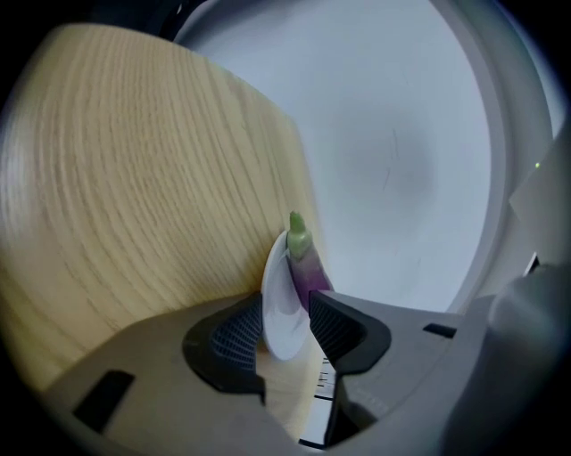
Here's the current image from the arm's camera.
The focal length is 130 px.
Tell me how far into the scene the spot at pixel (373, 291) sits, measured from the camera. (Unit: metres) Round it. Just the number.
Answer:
0.46
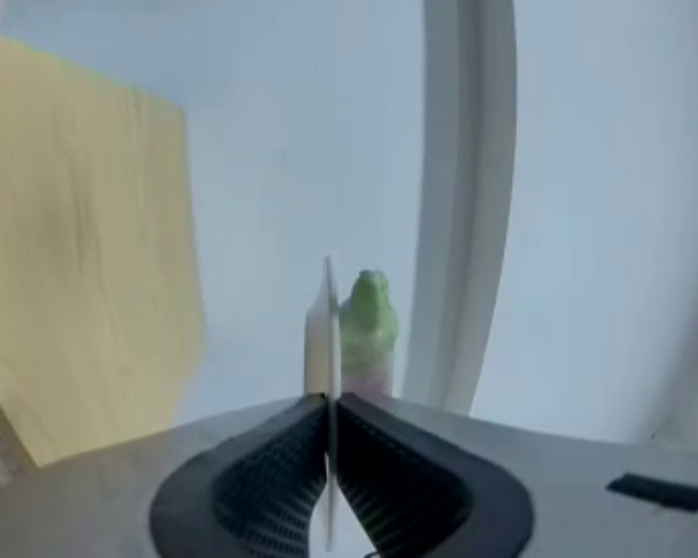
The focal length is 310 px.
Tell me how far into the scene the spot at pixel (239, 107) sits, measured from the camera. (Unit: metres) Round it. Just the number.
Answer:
0.62
